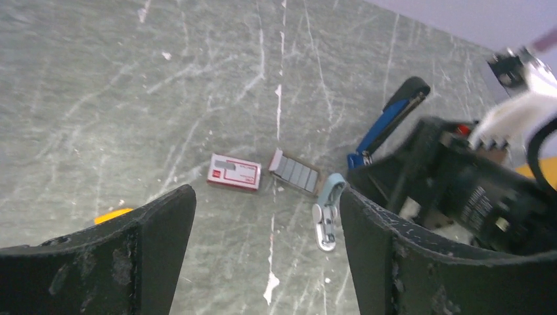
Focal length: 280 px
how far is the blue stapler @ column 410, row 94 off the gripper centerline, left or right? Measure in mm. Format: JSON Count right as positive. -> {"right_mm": 172}
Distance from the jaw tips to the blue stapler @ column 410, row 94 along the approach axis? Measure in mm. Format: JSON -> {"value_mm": 209}
